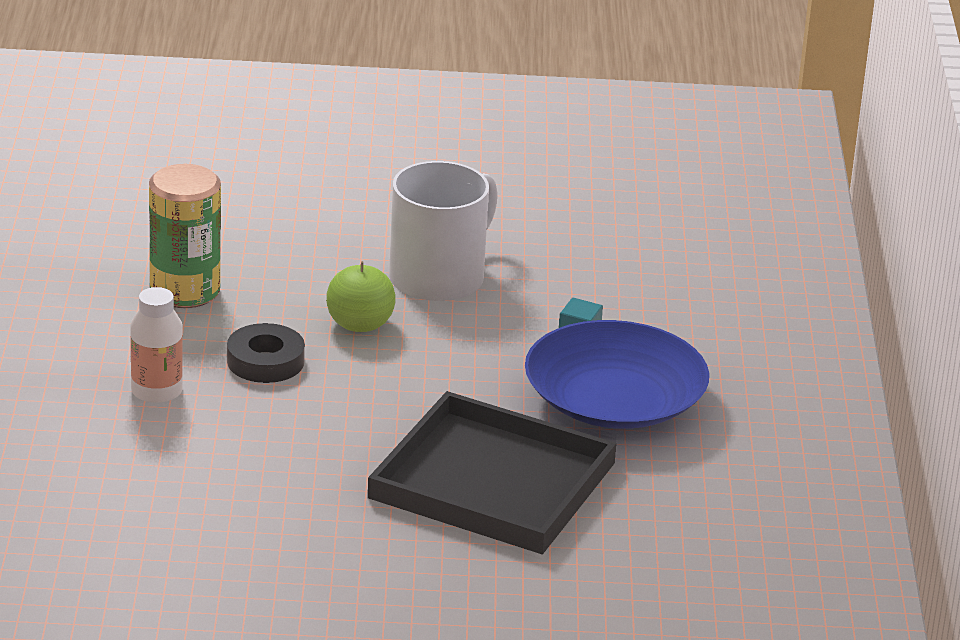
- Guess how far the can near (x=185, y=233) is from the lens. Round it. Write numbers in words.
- Two hundred eighty-four centimetres.
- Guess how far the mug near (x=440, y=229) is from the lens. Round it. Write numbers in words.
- Two hundred eighty-eight centimetres.
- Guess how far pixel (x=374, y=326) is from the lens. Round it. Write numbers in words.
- Two hundred eighty-five centimetres.
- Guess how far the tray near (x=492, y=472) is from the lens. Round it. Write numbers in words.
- Two hundred sixty-eight centimetres.
